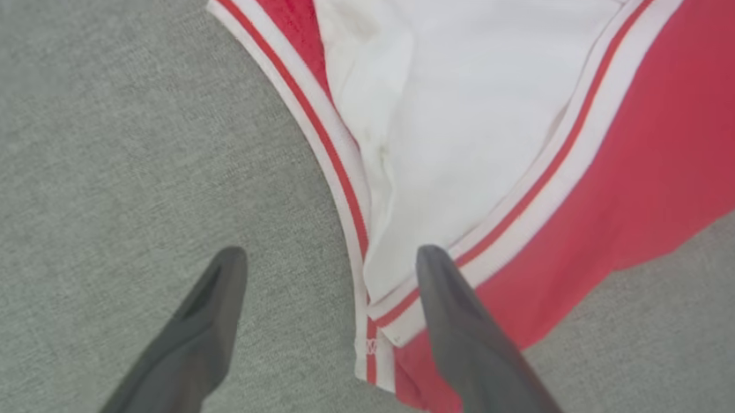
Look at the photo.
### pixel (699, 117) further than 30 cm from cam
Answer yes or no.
No

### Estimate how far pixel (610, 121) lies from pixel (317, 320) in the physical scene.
13.8 cm

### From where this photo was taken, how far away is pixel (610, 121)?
17.1 cm

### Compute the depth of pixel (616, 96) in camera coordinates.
17.2 cm

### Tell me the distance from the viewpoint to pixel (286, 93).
16.8 cm

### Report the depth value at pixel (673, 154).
17.8 cm

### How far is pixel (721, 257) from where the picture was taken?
18.7 cm

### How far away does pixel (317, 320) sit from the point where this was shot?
16.6 cm

